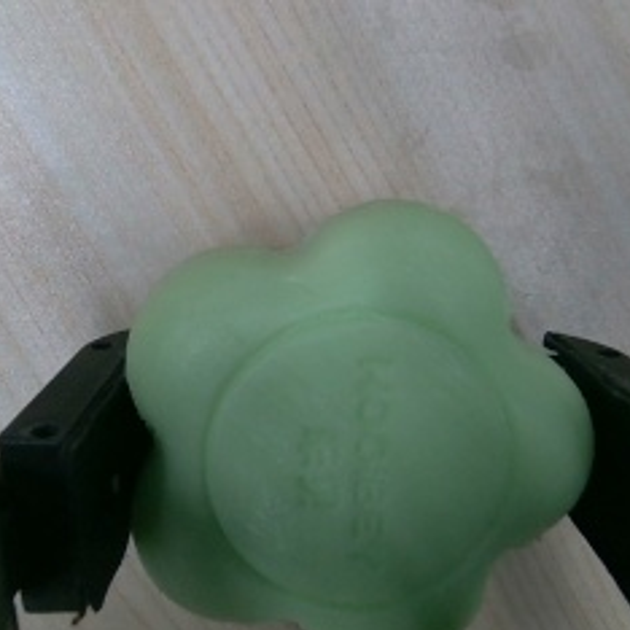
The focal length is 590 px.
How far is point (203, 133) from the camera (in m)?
0.10
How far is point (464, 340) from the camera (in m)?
0.06
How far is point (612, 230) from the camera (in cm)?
10.4
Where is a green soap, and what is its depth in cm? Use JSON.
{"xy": [372, 453], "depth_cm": 6.1}
